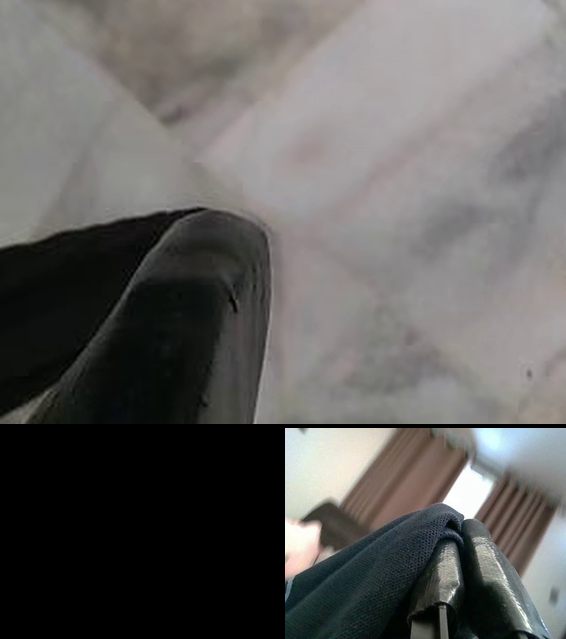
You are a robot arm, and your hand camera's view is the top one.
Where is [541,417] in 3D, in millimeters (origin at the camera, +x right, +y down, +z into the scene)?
(217, 173, 636)

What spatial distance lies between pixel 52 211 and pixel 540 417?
0.503 metres

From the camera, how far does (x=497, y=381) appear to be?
2.121 ft

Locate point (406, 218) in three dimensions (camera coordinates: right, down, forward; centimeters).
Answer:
(10.6, 0.6, 65.7)

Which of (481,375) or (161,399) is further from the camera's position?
(481,375)

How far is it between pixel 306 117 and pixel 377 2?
0.114 metres

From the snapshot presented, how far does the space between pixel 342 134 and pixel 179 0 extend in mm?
190

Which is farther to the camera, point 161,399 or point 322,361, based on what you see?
point 322,361

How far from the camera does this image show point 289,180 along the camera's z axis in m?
0.690

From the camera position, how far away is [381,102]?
2.121 ft

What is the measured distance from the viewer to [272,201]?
70.0 cm

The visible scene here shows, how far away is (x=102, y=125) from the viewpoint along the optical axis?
756 mm

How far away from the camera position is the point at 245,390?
0.275ft

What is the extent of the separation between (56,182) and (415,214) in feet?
1.194

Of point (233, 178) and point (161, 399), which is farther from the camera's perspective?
point (233, 178)

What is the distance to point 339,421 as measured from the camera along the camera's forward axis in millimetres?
710

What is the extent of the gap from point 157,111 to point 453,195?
0.924 ft

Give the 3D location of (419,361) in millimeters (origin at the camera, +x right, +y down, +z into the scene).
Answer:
(120, 131, 672)

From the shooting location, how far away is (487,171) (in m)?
0.624

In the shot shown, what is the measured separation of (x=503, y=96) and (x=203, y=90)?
265 millimetres

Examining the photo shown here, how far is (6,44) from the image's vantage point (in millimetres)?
794
